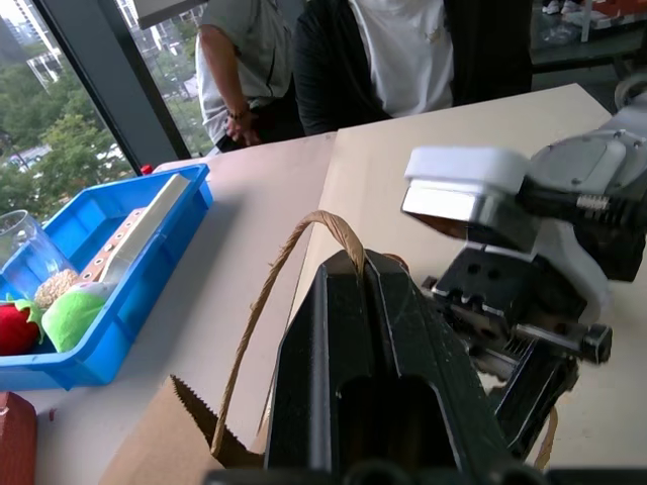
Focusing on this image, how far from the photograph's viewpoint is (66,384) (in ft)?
1.162

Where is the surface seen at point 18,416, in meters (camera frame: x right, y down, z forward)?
(-0.246, 0.139, 0.329)

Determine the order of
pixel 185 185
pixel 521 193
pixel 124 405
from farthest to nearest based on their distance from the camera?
pixel 185 185 → pixel 124 405 → pixel 521 193

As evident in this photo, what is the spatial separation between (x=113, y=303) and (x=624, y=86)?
0.421 metres

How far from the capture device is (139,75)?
3.532 ft

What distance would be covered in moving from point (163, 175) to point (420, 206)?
0.518 metres

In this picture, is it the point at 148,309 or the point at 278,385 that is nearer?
the point at 278,385

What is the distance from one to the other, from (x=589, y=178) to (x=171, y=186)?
0.483 metres

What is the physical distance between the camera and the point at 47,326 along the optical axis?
0.380m

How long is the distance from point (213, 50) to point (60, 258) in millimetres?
745

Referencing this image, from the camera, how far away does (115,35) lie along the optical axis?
1025mm

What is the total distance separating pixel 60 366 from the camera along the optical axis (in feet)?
1.089

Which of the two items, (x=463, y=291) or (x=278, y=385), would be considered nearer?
(x=278, y=385)

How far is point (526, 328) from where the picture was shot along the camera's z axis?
0.519ft

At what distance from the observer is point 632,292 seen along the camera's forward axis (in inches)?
11.15

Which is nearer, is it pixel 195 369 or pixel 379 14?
pixel 195 369

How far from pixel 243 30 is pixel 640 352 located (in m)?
1.079

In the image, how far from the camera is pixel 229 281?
1.468 feet

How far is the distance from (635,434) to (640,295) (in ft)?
0.347

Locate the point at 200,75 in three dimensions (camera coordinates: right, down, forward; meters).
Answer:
(-0.333, -0.486, 1.123)

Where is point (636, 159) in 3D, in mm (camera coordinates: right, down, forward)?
(130, -37, 162)

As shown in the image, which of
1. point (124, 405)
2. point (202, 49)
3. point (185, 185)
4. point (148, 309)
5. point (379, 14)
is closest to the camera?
point (124, 405)

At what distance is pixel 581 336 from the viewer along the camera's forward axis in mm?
147
